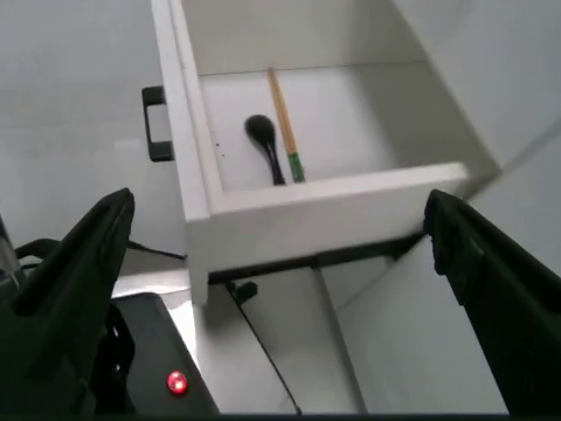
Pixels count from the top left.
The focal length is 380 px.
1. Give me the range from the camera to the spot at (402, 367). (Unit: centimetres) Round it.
Roughly 52cm from the viewpoint.
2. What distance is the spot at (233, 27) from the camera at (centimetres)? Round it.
About 51cm from the camera.
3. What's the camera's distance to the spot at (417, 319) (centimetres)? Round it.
About 46cm.
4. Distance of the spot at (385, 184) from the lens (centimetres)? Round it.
It's about 33cm away.
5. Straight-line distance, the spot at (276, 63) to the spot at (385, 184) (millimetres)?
313mm
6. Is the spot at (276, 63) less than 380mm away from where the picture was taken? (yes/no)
no
